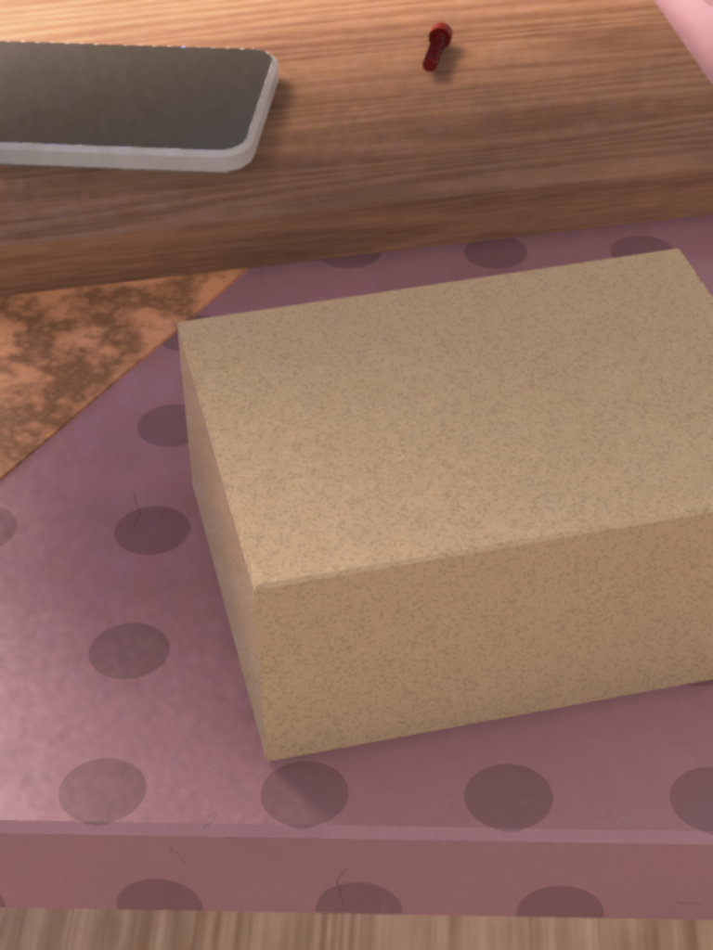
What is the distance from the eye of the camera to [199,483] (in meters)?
0.499

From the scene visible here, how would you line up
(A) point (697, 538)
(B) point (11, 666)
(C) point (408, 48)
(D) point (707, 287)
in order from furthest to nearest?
(C) point (408, 48) > (D) point (707, 287) > (B) point (11, 666) > (A) point (697, 538)

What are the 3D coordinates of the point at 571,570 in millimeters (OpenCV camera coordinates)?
(46, 21, 427)

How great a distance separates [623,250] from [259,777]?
24.0 centimetres

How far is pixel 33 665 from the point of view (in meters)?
0.469

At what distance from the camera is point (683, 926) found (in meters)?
1.203

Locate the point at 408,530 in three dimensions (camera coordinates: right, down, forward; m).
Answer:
(0.011, 0.012, 0.422)

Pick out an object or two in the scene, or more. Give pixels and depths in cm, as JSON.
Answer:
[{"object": "box", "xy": [460, 496], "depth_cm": 43.1}]

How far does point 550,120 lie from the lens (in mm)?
635

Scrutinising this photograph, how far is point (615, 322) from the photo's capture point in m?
0.482

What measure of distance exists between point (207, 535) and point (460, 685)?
90 mm

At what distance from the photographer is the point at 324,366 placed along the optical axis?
47.0 cm

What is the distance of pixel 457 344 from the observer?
0.476 metres

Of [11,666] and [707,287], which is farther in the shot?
[707,287]

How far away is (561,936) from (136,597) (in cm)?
77.5

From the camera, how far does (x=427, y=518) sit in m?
0.425

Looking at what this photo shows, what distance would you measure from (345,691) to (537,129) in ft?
0.851

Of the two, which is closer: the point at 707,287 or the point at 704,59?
the point at 707,287
